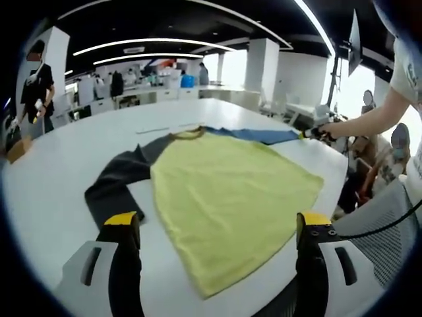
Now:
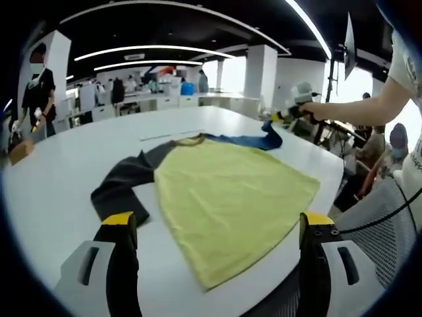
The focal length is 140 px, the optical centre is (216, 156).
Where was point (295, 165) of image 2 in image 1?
[298, 161]
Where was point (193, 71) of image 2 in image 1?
[193, 64]
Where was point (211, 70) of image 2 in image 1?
[211, 63]
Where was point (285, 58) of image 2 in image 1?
[286, 52]
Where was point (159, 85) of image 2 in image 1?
[159, 78]
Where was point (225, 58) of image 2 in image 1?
[226, 51]
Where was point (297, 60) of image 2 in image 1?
[299, 54]
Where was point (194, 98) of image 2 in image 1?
[194, 90]
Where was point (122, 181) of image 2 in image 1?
[118, 178]
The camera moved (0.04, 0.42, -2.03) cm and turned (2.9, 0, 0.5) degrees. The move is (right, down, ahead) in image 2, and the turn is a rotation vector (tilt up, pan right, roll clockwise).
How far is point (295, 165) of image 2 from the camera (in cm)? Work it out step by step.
Same point in image 1: (298, 161)
Lens distortion: too large to triangulate
Estimated depth ≈ 39.4 cm
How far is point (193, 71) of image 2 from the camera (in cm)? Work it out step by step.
Same point in image 1: (193, 64)
Lens distortion: too large to triangulate
Estimated depth ≈ 553.6 cm
